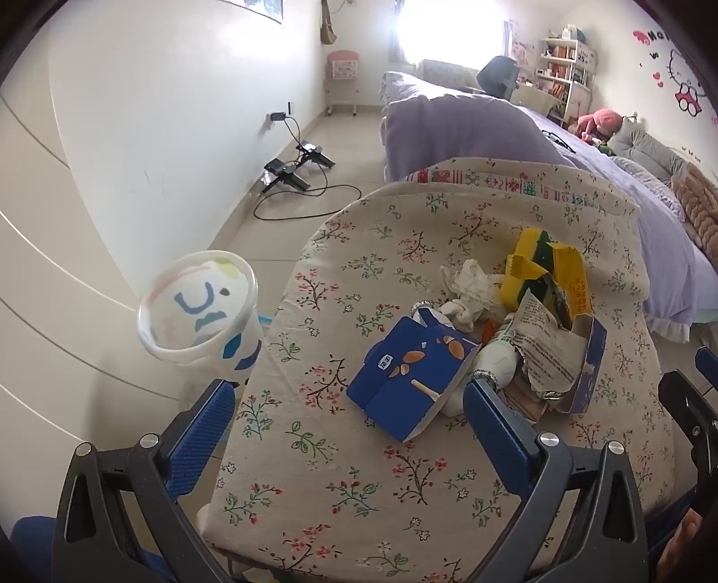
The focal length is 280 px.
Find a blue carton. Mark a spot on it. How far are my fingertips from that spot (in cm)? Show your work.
Where the fingertips would meet: at (350, 373), depth ≈ 13.1 cm
Blue carton: at (409, 373), depth ≈ 22.1 cm
Forward = object depth - fingertip depth = 22.1 - 13.1 = 9.0 cm
Right of the fingertips ≈ 4.9 cm
Down from the fingertips ≈ 2.5 cm
Distance = √(forward² + right² + down²) = √(9.0² + 4.9² + 2.5²) = 10.5 cm
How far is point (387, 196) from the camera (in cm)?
37.5
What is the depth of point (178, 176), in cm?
58.7
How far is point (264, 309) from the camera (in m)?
0.735
